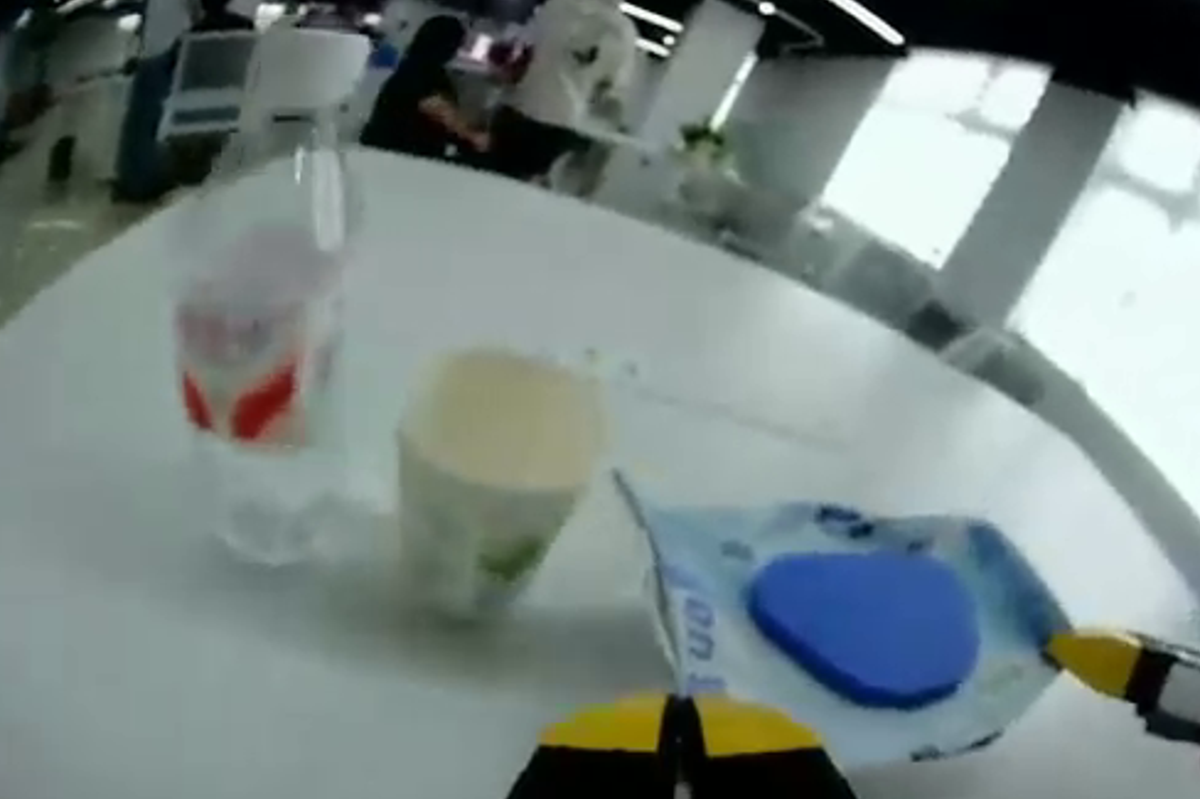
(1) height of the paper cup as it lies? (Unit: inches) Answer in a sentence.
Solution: The paper cup rises 3 inches from the table.
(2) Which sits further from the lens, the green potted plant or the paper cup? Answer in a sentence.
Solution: Of the paper cup and the green potted plant, the one sitting further away is the green potted plant.
